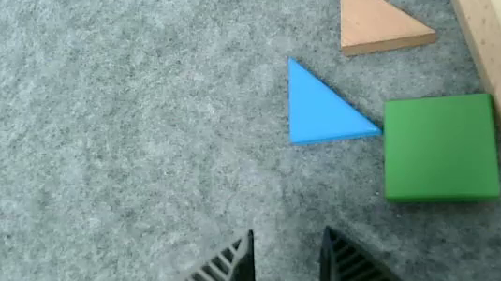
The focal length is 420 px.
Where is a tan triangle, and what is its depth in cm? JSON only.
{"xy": [373, 25], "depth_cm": 14.8}
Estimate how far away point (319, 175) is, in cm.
14.3
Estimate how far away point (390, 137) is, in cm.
13.3
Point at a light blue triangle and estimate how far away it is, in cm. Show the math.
Pixel: (321, 117)
Endpoints: (296, 143), (336, 94)
Size in the image = √((336 - 296)² + (143 - 94)²) = 63 px
Physical size ≈ 2.1 cm
Depth = focal length × physical size / size in the image = 420 × 2.1 / 63 = 14.0 cm
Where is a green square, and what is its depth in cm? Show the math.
Pixel: (440, 138)
Endpoints: (385, 153), (495, 145)
Size in the image = √((495 - 385)² + (153 - 145)²) = 110 px
Physical size ≈ 3.2 cm
Depth = focal length × physical size / size in the image = 420 × 3.2 / 110 = 12.2 cm
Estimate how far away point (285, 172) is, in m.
0.146
